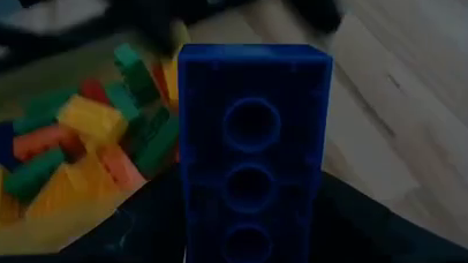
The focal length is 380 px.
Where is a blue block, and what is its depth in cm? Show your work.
Location: (254, 88)
Opposite edges: (182, 173), (319, 173)
Span in pixels = 319 - 182 = 137 px
Actual span ~ 3.0 cm
Depth = focal length * actual span / span in pixels = 380 * 3.0 / 137 = 8.3 cm
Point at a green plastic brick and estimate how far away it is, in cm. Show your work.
Location: (28, 179)
Opposite edges: (12, 195), (59, 148)
Span in pixels = sqrt((59 - 12)**2 + (195 - 148)**2) = 66 px
Actual span ~ 6.1 cm
Depth = focal length * actual span / span in pixels = 380 * 6.1 / 66 = 35.1 cm
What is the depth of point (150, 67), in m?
0.42
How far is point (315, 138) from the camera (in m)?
0.08
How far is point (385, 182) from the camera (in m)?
0.33
